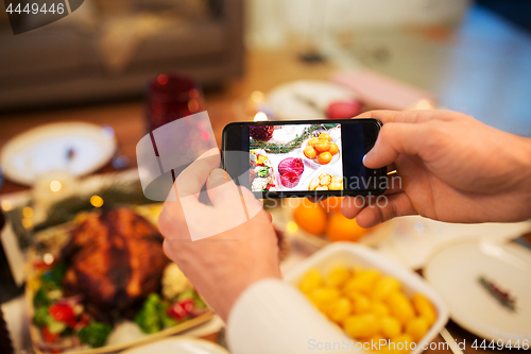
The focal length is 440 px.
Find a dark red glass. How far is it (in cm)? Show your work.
Location: (171, 100)
Edge pixels: (147, 115), (197, 84)
Apparent span = √((197 - 147)² + (115 - 84)²) = 59 px
Real span ≈ 8.3 cm
Depth = focal length × real span / apparent span = 440 × 8.3 / 59 = 61.9 cm
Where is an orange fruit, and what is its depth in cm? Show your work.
Location: (343, 229)
Edge pixels: (327, 226), (365, 233)
Apparent span = √((365 - 327)² + (233 - 226)²) = 39 px
Real span ≈ 5.1 cm
Depth = focal length × real span / apparent span = 440 × 5.1 / 39 = 57.5 cm
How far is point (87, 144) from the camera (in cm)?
76.6
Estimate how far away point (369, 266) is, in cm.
53.3
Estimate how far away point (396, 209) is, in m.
0.453
